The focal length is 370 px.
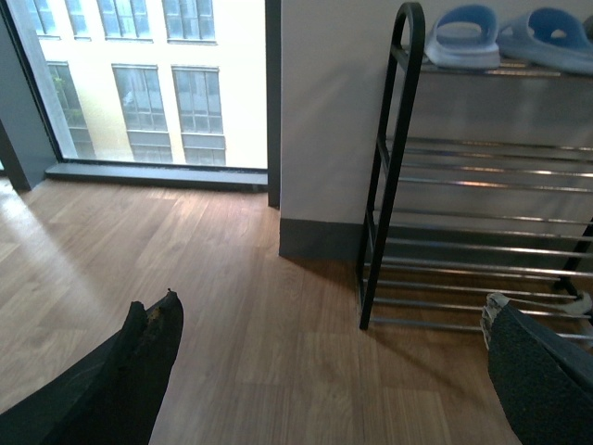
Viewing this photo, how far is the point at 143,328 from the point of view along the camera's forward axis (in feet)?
0.264

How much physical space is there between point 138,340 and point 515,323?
8.4 cm

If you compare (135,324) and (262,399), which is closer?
(135,324)

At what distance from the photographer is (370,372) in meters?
0.658

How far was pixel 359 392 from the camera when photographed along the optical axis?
0.627m

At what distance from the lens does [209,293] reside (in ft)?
2.656

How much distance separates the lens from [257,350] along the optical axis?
2.261 feet

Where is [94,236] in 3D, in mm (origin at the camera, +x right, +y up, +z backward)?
(-542, -25, -990)

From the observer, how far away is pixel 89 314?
2.500 feet

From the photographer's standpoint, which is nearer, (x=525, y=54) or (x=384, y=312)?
(x=525, y=54)

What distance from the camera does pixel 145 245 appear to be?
960 mm

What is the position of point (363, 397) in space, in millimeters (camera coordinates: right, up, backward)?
(114, -285, -620)

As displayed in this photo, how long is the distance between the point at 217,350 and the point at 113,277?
34.3cm

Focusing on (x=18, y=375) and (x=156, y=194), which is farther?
(x=156, y=194)

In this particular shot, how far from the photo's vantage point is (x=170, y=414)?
59.4 centimetres

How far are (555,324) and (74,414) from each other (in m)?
0.899

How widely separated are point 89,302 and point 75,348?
11.9cm

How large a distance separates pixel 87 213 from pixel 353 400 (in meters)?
0.920

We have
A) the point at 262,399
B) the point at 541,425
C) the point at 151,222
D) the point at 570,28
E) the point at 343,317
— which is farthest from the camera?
the point at 151,222

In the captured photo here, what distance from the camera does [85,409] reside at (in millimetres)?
62

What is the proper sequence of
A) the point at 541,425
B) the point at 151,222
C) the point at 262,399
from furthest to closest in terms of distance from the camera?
the point at 151,222
the point at 262,399
the point at 541,425

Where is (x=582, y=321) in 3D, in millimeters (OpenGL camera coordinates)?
(585, -191, -749)

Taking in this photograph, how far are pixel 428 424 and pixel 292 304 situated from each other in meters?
0.333
